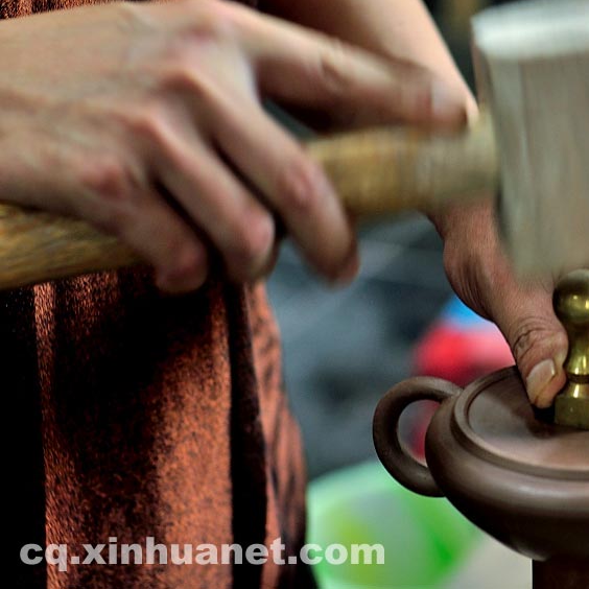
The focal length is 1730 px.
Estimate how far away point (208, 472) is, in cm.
79.0
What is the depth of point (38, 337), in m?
0.713
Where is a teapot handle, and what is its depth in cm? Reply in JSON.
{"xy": [390, 431], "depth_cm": 74.0}
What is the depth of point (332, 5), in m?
0.837
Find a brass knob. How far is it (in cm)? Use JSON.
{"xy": [584, 337], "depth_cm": 67.7}
